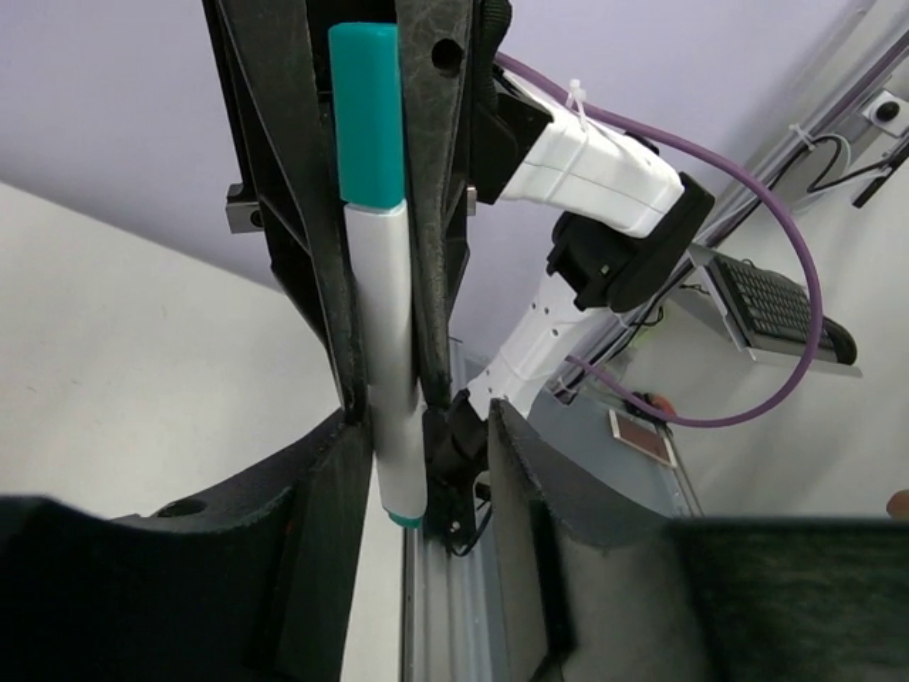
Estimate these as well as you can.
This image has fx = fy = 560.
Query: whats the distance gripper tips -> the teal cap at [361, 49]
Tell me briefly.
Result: 89 millimeters.
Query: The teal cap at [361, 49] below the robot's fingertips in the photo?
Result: No.
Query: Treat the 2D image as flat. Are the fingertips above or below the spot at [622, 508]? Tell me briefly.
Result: The fingertips appear above the spot at [622, 508] in the 2D image.
